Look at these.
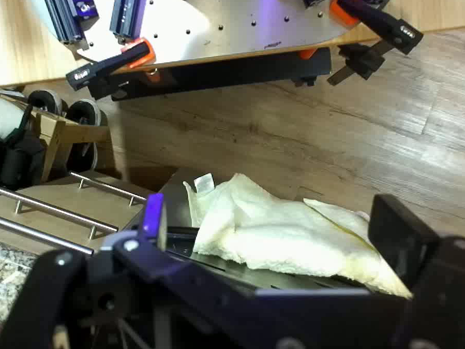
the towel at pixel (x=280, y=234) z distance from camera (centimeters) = 42.8
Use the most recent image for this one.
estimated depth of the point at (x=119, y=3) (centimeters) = 38.8
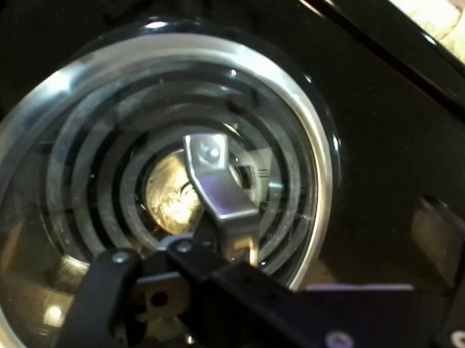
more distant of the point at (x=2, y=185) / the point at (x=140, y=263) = point at (x=2, y=185)
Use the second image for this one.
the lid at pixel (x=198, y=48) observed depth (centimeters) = 18.2
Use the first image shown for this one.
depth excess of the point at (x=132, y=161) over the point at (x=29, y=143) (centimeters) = 53.3
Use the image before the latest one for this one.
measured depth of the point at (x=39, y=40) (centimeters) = 41.6
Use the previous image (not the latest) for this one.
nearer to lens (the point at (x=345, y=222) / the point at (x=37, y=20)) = point at (x=37, y=20)
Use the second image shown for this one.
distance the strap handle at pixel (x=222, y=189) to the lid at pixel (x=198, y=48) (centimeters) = 7.5
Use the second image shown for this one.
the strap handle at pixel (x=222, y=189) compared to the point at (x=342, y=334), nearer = point at (x=342, y=334)
